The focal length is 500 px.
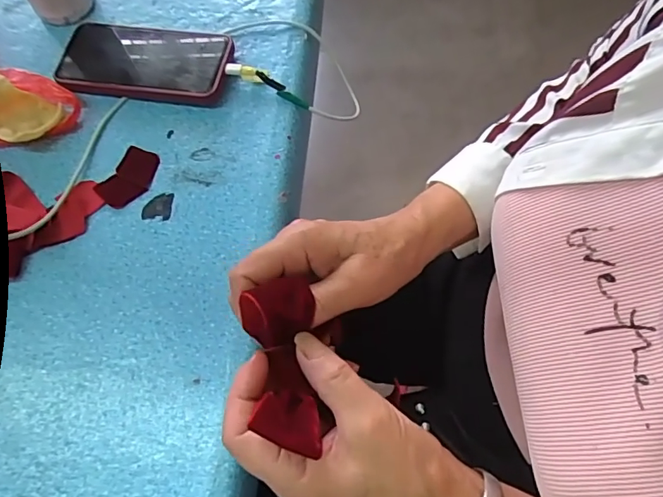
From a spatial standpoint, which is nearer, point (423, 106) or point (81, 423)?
point (81, 423)

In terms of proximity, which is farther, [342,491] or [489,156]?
[489,156]

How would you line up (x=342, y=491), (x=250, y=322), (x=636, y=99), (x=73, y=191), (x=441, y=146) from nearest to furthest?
(x=636, y=99)
(x=342, y=491)
(x=250, y=322)
(x=73, y=191)
(x=441, y=146)

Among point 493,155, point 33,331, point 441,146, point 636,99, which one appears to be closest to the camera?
point 636,99

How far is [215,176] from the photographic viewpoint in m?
0.438

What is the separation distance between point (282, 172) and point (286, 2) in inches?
7.85

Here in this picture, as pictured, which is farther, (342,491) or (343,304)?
(343,304)

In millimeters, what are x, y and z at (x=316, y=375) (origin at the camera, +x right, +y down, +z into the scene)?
(-8, 68, 267)

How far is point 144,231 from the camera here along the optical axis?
420 millimetres

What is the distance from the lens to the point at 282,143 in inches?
17.58

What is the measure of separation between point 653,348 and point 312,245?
172 mm

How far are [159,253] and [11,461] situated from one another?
180 mm

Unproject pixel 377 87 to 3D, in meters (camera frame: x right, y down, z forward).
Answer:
(0.121, -0.419, 1.294)

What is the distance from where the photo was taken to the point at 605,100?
8.80 inches

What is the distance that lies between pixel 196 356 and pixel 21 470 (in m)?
0.141

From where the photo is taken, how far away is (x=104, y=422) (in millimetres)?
360

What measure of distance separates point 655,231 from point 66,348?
0.387 metres

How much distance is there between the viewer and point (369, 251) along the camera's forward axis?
295 millimetres

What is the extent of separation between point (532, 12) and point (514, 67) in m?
0.261

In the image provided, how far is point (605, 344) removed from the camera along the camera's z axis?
21.4 centimetres

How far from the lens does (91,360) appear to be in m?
0.375

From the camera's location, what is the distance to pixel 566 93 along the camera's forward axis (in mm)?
366

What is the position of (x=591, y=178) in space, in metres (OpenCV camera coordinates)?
(0.117, -0.032, 0.225)
